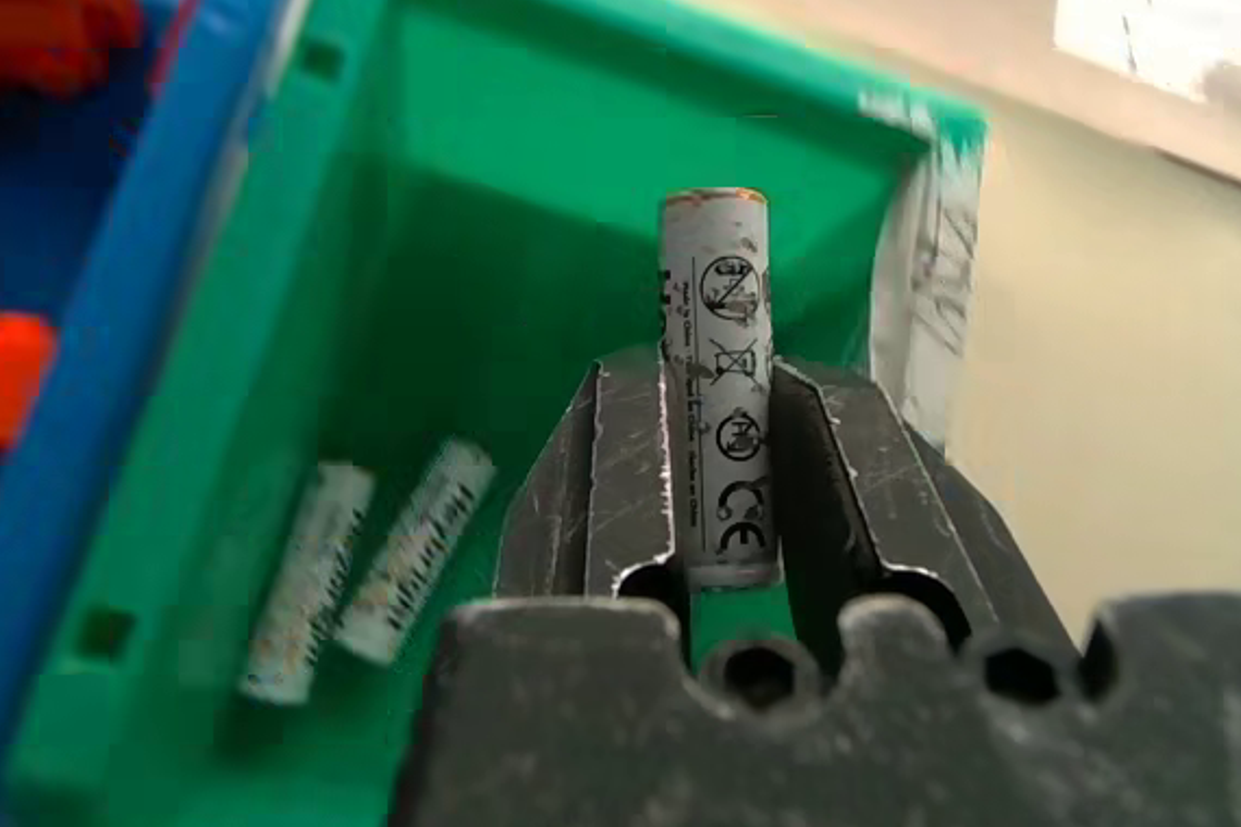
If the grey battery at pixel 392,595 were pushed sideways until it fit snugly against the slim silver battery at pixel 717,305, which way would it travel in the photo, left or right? right
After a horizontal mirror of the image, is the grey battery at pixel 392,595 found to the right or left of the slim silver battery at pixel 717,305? right
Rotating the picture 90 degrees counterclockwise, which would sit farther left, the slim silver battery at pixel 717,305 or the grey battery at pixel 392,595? the slim silver battery
